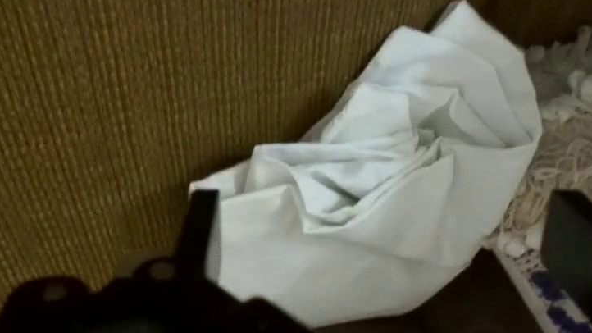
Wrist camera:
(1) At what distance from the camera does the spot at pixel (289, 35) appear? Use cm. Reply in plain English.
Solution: The camera is separated from the spot at pixel (289, 35) by 26.7 centimetres.
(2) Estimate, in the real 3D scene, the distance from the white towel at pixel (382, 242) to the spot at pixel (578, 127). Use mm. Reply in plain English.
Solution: A string stretched from the white towel at pixel (382, 242) to the spot at pixel (578, 127) would measure 122 millimetres.
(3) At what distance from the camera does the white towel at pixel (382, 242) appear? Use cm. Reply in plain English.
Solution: The range from the camera to the white towel at pixel (382, 242) is 34.0 centimetres.
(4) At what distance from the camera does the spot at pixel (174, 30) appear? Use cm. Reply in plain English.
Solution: The spot at pixel (174, 30) is at a depth of 24.2 centimetres.
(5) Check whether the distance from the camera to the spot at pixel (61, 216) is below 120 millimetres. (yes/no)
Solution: No.
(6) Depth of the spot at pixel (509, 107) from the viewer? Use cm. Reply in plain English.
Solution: The range from the camera to the spot at pixel (509, 107) is 31.8 centimetres.
